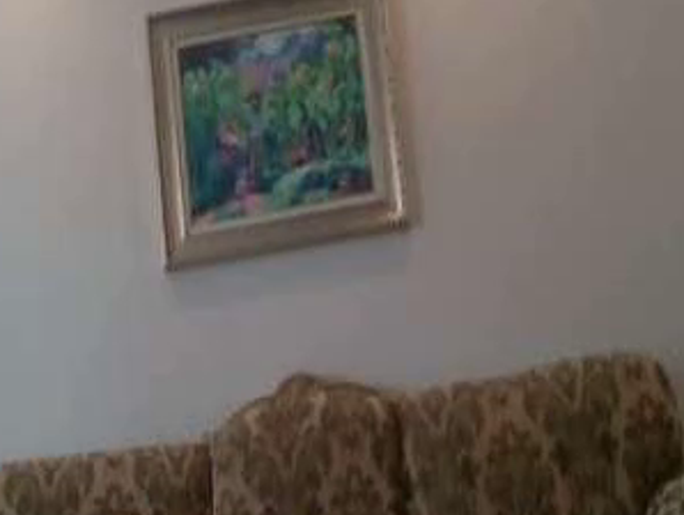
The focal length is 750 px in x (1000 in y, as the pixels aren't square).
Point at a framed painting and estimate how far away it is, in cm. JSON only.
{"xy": [274, 86], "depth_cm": 244.0}
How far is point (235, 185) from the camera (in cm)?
241.0
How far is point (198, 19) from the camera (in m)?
2.470
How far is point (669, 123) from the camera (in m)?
2.353
